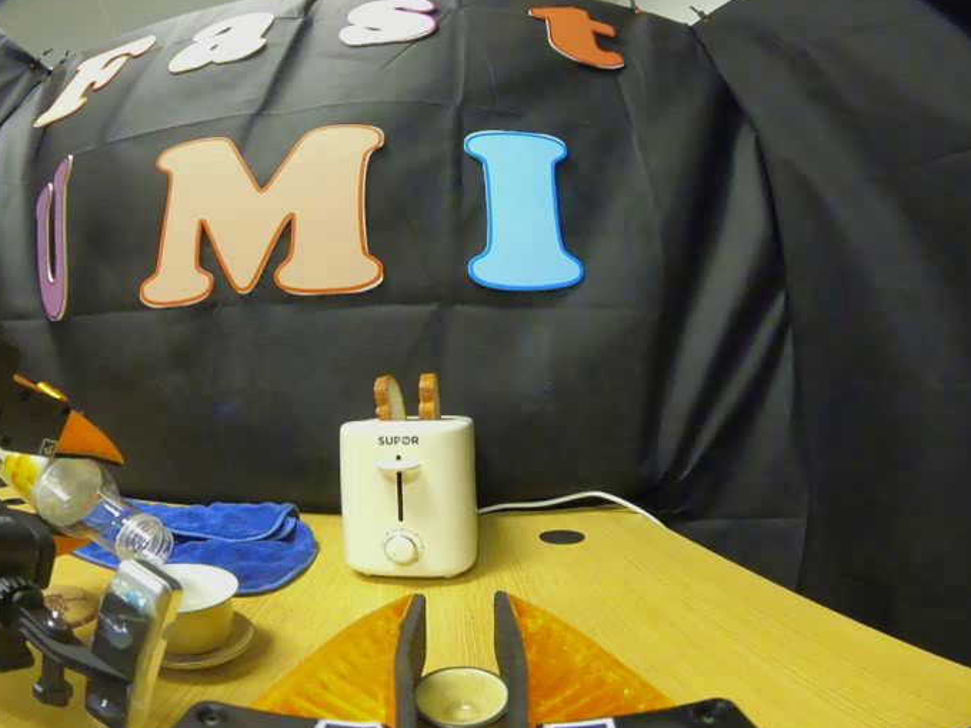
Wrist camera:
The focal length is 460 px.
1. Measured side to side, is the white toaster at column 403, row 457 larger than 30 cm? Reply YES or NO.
NO
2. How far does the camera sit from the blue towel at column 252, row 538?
47.3 cm
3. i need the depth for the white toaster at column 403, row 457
42.0 cm
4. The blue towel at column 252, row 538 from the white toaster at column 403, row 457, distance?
23.4 cm
